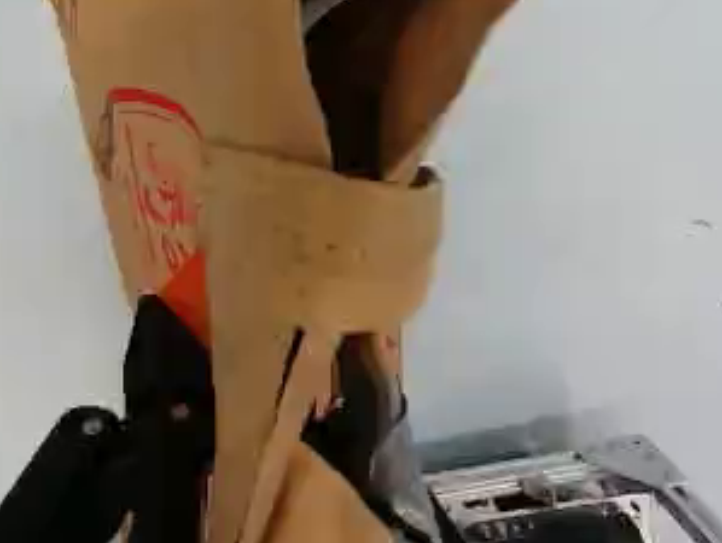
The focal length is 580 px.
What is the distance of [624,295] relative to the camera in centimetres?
61.9

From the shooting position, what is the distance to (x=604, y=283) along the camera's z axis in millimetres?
610

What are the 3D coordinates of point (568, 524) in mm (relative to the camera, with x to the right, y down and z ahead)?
(168, 211, 579)

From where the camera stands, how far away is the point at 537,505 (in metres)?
0.584

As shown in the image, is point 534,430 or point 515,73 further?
point 534,430

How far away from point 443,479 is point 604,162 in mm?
319

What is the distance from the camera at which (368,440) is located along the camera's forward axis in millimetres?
127

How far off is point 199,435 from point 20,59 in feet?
1.436

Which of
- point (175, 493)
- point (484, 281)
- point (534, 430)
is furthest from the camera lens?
point (534, 430)

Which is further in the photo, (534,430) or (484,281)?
(534,430)

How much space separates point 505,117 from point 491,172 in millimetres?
50

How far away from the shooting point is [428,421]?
2.101 ft

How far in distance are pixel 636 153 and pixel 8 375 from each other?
2.038ft

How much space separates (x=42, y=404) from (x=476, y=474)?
0.422 m

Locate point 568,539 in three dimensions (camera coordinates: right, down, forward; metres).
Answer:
(0.165, 0.220, 0.573)

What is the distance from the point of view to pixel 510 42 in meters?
0.500

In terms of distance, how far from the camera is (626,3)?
50.5 centimetres

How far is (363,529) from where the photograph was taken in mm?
116

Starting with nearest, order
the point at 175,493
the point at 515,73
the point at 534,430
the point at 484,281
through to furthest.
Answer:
the point at 175,493
the point at 515,73
the point at 484,281
the point at 534,430

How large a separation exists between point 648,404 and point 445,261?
261 mm

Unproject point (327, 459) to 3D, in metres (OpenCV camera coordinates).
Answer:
(-0.008, 0.038, 0.127)

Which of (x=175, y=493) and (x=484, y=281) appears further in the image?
(x=484, y=281)

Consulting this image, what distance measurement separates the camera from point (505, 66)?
50.7 centimetres
